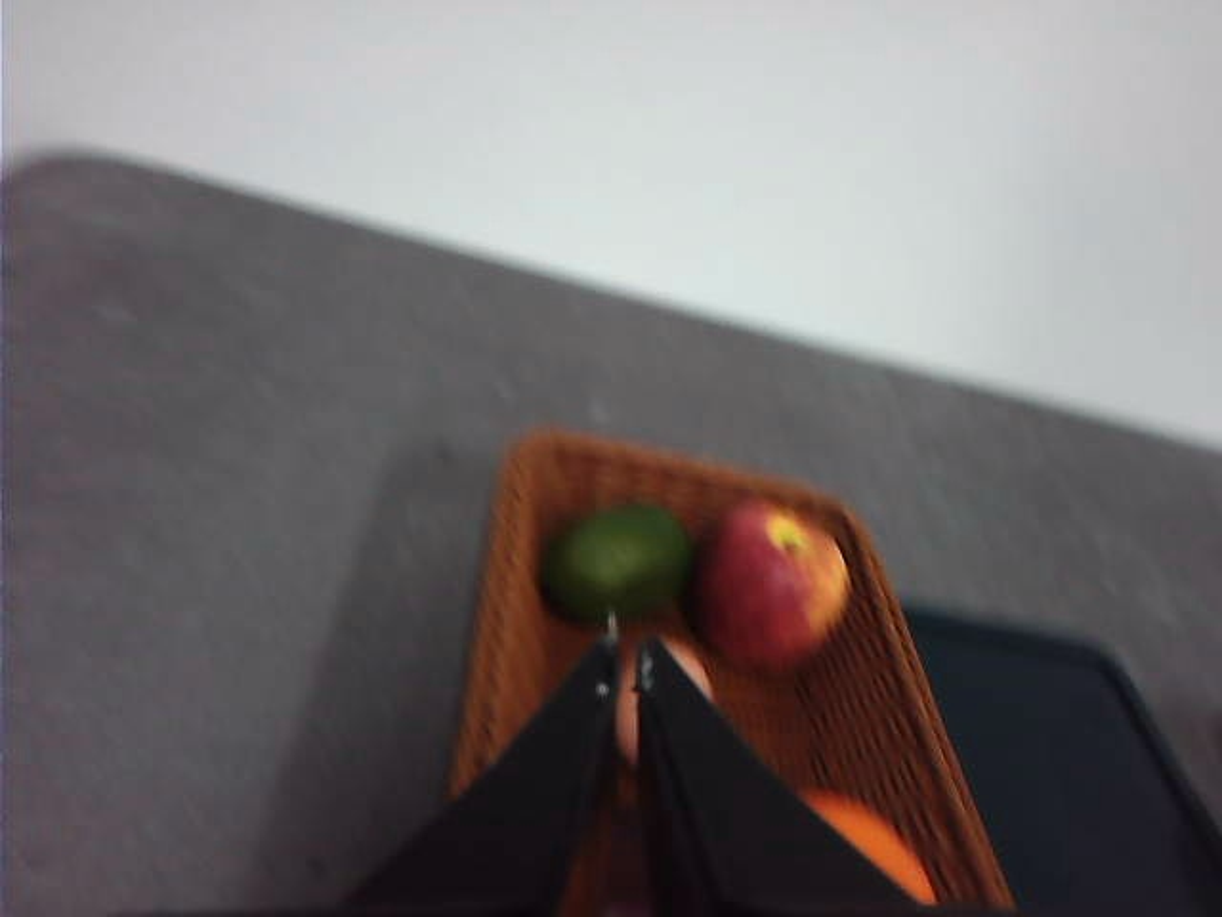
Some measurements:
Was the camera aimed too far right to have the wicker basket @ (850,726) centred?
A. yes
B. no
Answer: B.
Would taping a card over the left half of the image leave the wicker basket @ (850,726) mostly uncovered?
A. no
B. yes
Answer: B.
